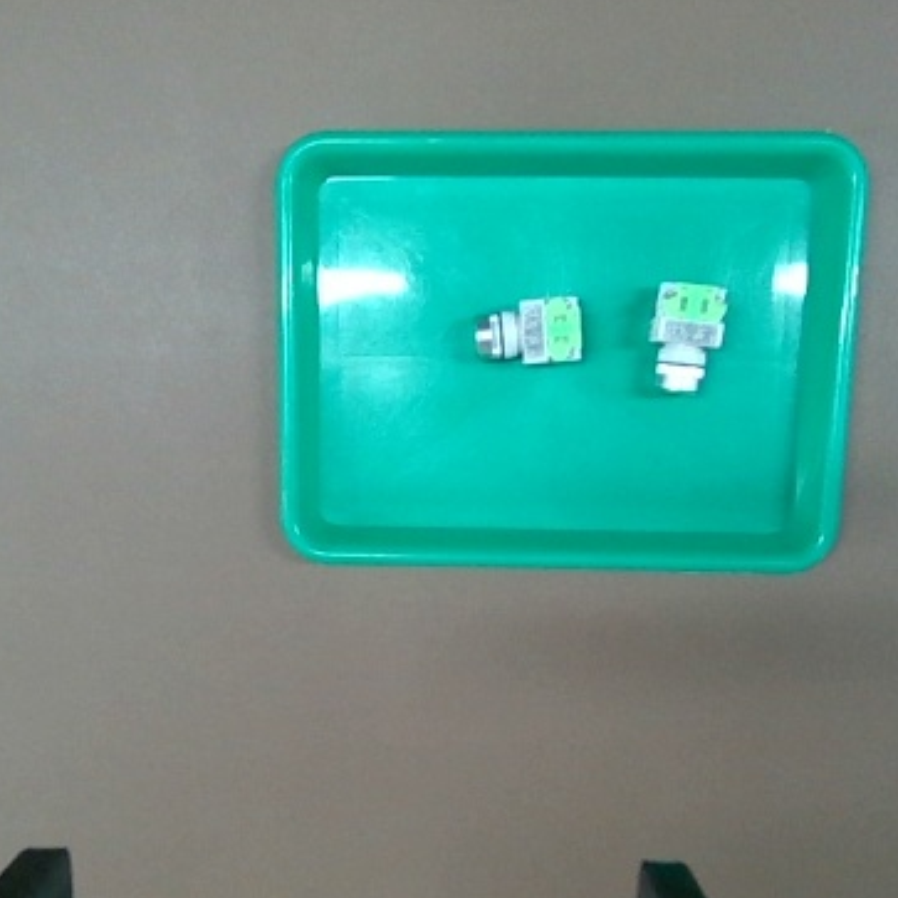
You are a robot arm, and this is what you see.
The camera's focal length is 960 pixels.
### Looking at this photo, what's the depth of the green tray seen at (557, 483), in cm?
Roughly 60.4 cm.

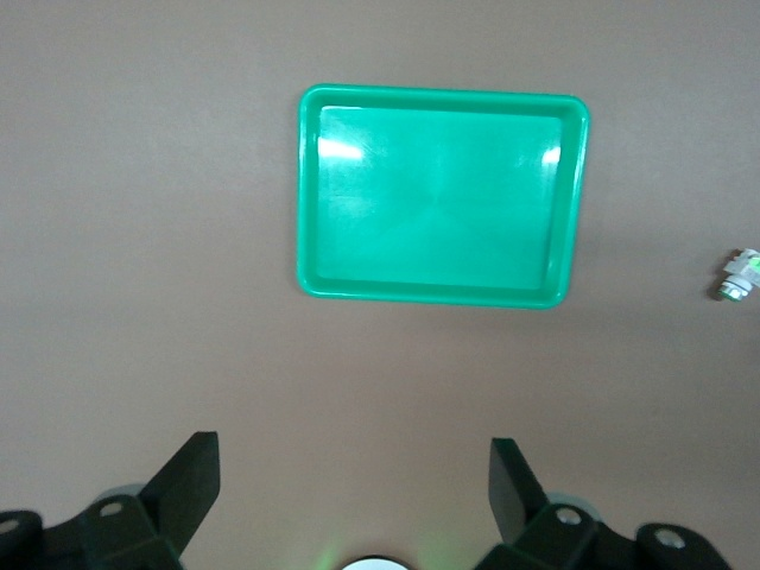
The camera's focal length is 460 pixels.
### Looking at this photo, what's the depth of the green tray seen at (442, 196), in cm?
Roughly 57.3 cm.

